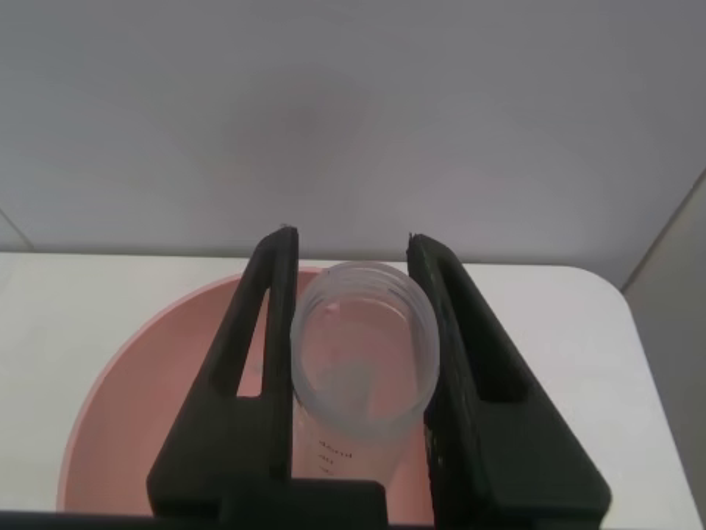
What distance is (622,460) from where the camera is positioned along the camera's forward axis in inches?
9.06

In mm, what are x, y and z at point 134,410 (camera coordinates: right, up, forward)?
(-91, -60, 191)

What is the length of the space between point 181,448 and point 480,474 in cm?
4.3

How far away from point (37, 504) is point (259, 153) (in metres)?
0.21

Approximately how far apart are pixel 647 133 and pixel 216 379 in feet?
0.76

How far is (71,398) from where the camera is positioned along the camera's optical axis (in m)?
0.25

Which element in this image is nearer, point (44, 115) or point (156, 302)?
point (44, 115)

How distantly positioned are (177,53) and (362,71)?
0.270ft

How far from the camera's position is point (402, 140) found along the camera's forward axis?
0.783ft

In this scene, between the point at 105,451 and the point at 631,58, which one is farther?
the point at 631,58

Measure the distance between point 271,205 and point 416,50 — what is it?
0.390 ft

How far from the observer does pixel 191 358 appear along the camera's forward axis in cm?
21.3

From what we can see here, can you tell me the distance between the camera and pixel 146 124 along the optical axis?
236 millimetres

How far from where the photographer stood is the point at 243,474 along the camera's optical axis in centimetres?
6.5

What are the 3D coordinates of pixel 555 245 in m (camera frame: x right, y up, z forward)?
(0.118, 0.012, 0.292)

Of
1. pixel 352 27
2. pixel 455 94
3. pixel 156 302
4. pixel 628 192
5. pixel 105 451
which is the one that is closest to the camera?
pixel 105 451

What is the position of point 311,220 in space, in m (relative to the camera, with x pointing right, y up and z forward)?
(-0.026, 0.027, 0.285)

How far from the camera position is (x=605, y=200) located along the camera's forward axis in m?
0.26

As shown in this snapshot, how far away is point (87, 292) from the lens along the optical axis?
29.9 centimetres

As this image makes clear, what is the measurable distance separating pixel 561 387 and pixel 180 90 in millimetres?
240

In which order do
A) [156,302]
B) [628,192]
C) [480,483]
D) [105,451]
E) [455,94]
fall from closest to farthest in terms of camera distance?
[480,483], [105,451], [455,94], [628,192], [156,302]

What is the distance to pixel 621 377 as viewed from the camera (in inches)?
10.09

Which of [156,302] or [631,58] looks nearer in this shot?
[631,58]
